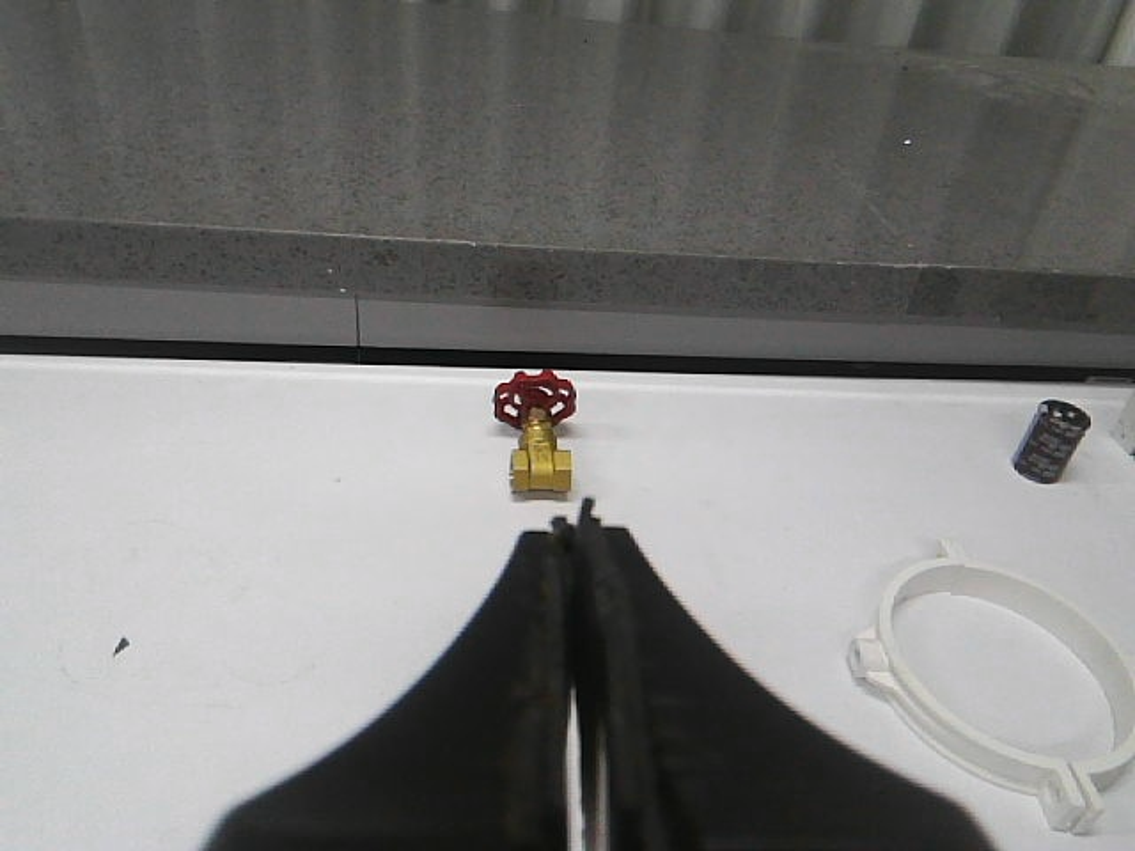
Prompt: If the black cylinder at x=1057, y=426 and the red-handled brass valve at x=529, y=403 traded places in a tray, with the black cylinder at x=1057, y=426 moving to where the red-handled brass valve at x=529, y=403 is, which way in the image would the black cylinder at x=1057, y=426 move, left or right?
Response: left

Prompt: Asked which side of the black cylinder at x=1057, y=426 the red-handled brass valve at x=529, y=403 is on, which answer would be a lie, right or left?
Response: right

